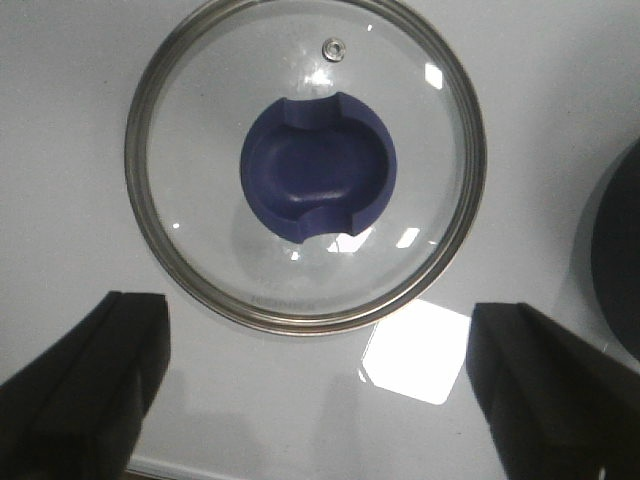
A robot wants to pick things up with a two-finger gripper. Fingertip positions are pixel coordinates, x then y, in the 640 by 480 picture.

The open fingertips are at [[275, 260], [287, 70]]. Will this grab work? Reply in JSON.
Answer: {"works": true}

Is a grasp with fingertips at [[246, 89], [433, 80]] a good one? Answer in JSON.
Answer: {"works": false, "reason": "slips"}

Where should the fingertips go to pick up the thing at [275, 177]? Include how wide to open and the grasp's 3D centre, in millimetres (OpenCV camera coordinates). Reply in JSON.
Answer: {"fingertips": [[271, 249], [357, 80]], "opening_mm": 85, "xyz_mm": [-3, -23, 220]}

